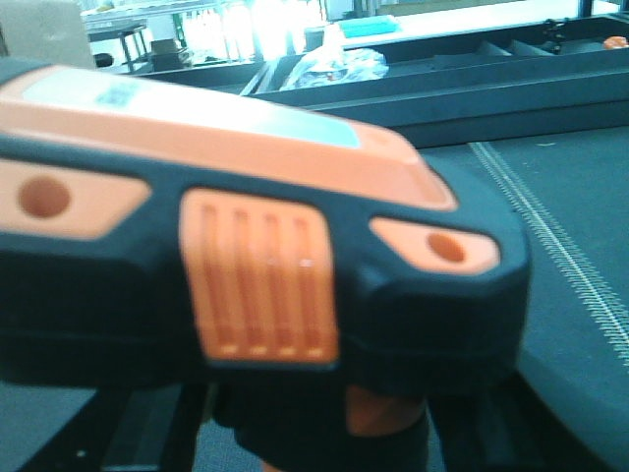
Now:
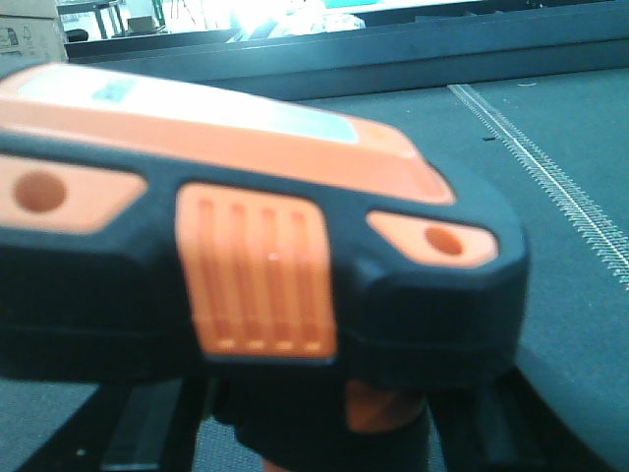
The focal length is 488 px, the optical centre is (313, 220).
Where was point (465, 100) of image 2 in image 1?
[484, 162]
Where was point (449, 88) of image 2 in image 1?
[470, 146]
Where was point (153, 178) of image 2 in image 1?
moved
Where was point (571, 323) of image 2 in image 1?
hidden
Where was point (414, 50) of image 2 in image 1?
[436, 112]
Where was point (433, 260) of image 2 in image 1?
moved
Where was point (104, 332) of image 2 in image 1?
on the gripper
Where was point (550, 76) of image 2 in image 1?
[568, 133]
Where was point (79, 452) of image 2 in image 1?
on the gripper
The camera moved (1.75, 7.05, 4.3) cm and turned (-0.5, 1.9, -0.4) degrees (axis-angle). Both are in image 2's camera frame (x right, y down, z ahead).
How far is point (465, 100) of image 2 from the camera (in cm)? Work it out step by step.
Same point in image 1: (484, 162)
Lens distortion: small
Corrected for the turn = (484, 162) rotated by (0.5, -1.9, 0.4) degrees = (467, 159)
Disparity in y = 159 - 100 = 59 px
Pixels from centre = 159 - 220 = -61 px
Depth = (focal length * move down - pixels from centre * move ahead) / disparity = (488 * 7.05 - (-61) * 4.3) / 59 = (3440.4 - (-262.3)) / 59 = 3702.7 / 59 = 62.8 cm
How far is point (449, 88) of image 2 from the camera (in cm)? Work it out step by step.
Same point in image 1: (470, 146)
Lens distortion: small
Corrected for the turn = (470, 146) rotated by (0.5, -1.9, 0.4) degrees = (453, 143)
Disparity in y = 143 - 88 = 55 px
Pixels from centre = 143 - 220 = -77 px
Depth = (focal length * move down - pixels from centre * move ahead) / disparity = (488 * 7.05 - (-77) * 4.3) / 55 = (3440.4 - (-331.1)) / 55 = 3771.5 / 55 = 68.6 cm
